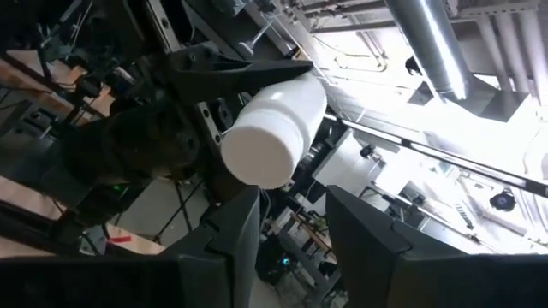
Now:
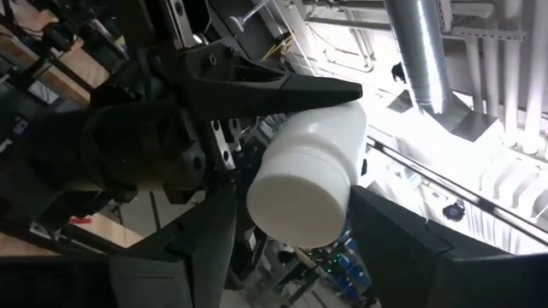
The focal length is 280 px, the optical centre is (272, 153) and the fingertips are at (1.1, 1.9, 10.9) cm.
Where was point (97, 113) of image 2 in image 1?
[113, 117]
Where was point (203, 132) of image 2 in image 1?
[198, 123]
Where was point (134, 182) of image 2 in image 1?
[147, 171]
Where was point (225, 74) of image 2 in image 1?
[205, 68]
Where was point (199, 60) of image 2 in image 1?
[181, 58]
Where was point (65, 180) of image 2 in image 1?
[95, 177]
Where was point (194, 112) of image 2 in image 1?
[182, 98]
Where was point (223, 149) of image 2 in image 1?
[215, 133]
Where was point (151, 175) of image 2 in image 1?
[158, 161]
